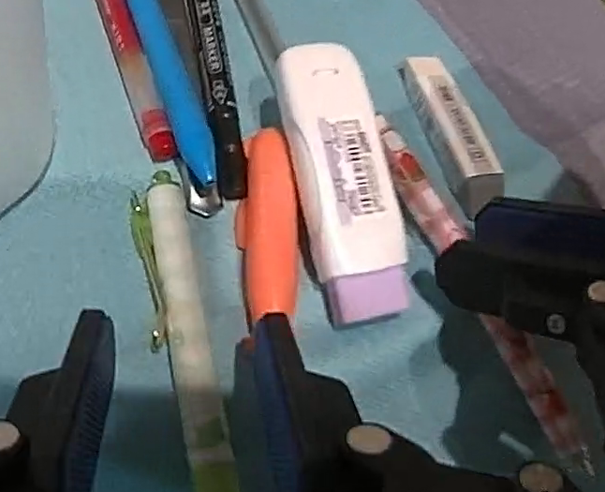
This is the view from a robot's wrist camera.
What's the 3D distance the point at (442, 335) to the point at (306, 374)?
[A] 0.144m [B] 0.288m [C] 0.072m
[C] 0.072m
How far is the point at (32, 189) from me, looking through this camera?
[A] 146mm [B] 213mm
[A] 146mm
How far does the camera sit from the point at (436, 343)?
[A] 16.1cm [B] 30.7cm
[A] 16.1cm
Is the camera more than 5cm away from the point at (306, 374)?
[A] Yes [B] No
[A] Yes
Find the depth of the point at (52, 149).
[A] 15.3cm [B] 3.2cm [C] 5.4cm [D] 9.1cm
[A] 15.3cm
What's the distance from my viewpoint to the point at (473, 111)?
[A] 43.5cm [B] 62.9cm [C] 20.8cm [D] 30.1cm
[C] 20.8cm
